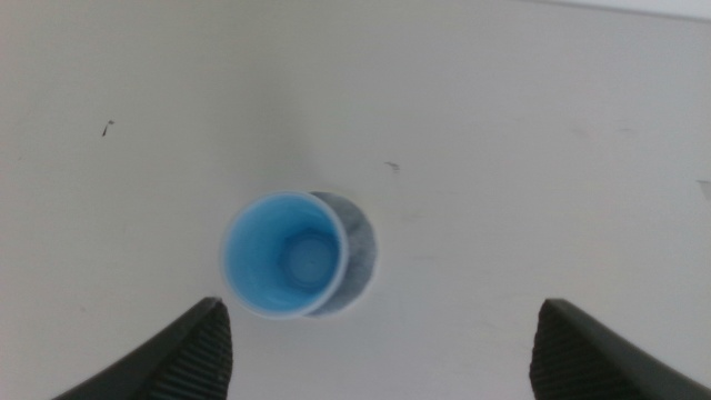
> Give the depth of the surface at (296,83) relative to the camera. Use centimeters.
37.2 cm
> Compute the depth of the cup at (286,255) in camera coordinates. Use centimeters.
36.0 cm
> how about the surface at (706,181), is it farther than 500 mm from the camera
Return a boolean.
false
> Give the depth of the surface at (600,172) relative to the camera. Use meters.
0.349 m
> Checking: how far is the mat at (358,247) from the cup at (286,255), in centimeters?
5.2 cm
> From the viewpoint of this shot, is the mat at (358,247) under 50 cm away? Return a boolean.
true
